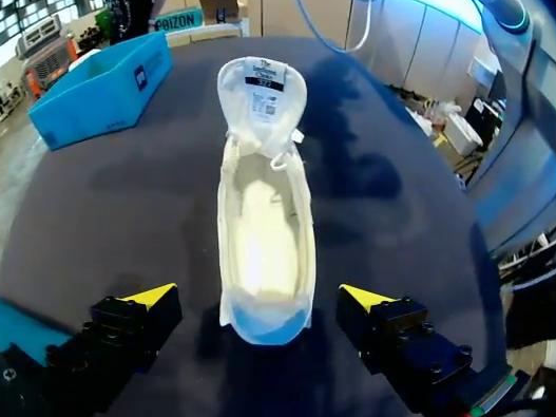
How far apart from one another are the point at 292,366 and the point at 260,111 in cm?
25.5

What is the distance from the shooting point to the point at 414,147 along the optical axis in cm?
38.0

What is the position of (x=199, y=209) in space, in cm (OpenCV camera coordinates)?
(-10.1, 0.2, 27.8)

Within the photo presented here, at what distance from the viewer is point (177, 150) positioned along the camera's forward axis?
33.6cm

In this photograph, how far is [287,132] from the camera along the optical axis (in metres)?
0.187

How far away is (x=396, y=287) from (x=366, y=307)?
0.656ft

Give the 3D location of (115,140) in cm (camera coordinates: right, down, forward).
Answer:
(-32.9, -13.8, 35.2)

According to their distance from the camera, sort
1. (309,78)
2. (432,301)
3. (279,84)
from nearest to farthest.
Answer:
(279,84)
(432,301)
(309,78)

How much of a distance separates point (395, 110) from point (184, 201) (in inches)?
19.86

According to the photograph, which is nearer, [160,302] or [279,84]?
[160,302]

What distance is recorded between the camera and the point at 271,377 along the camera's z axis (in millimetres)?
178

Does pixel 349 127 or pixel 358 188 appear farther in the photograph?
pixel 349 127

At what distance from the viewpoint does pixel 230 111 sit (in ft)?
0.595

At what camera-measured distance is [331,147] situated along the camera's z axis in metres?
0.356

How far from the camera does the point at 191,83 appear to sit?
0.476 meters

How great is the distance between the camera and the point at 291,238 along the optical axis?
0.242m

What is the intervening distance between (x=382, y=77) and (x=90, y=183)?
2664 mm

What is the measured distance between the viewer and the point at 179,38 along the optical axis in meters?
1.304

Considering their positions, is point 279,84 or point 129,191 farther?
point 129,191

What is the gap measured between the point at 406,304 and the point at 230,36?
199.7 cm

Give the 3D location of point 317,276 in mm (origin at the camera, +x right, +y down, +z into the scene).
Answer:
(45, 76, 241)

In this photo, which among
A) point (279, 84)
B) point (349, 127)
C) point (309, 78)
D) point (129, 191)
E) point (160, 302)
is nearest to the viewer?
point (160, 302)

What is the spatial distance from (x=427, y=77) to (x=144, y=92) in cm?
282.2
